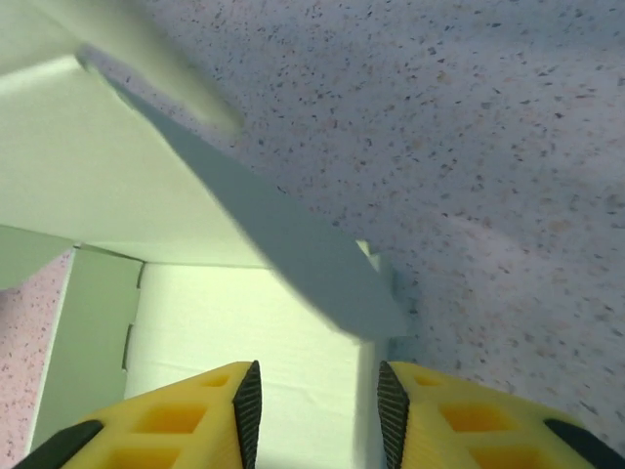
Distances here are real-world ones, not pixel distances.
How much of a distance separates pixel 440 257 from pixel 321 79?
0.115 meters

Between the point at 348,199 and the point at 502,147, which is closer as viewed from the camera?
the point at 502,147

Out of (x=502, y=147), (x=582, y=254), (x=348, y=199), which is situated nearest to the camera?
(x=582, y=254)

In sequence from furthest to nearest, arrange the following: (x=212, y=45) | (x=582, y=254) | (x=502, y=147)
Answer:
(x=212, y=45)
(x=502, y=147)
(x=582, y=254)

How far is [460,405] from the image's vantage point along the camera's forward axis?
6.9 centimetres

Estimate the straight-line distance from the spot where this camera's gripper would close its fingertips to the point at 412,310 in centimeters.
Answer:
7.6

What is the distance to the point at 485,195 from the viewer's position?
0.155 m

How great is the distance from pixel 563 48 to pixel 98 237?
0.679 feet

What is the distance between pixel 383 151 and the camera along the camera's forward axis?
0.179 metres

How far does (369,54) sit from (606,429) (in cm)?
18.4

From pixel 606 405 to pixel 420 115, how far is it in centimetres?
13.1

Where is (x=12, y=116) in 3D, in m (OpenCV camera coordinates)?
(-0.043, -0.018, 0.054)

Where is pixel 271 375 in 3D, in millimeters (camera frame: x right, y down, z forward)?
(-19, 64, 177)

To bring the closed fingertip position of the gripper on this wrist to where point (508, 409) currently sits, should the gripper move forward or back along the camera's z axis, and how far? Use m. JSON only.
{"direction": "back", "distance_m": 0.028}

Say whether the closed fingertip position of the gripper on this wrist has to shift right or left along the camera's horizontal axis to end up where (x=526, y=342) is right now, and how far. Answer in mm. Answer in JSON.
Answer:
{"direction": "right", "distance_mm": 76}

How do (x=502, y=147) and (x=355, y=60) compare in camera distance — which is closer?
(x=502, y=147)

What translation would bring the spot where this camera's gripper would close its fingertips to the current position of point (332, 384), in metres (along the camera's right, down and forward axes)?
(0.007, 0.028, 0.071)

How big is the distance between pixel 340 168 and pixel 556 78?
0.097 m

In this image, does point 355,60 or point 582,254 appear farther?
point 355,60

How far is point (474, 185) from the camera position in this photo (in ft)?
0.519

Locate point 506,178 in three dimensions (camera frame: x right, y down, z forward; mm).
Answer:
(78, -24, 153)

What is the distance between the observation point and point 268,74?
0.730 ft

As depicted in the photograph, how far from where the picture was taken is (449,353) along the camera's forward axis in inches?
5.83

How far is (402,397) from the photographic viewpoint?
0.071m

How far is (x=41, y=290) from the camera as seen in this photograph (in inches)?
10.71

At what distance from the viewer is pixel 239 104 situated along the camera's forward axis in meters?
0.227

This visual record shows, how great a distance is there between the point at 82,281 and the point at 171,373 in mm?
65
